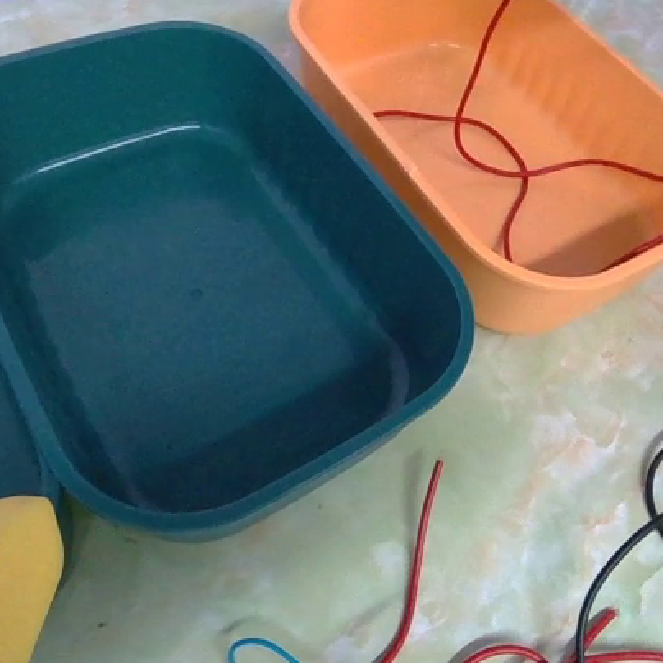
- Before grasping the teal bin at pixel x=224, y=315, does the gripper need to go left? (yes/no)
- yes
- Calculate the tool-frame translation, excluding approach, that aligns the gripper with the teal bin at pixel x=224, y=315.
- To line the gripper up with the teal bin at pixel x=224, y=315 in its own frame, it should move 7.5 cm left and 8.8 cm down.
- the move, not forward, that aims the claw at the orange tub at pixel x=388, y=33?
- Needs 0.3 cm right and 1.5 cm up to point at the orange tub.
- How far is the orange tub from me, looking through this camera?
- 41.8 cm or so.
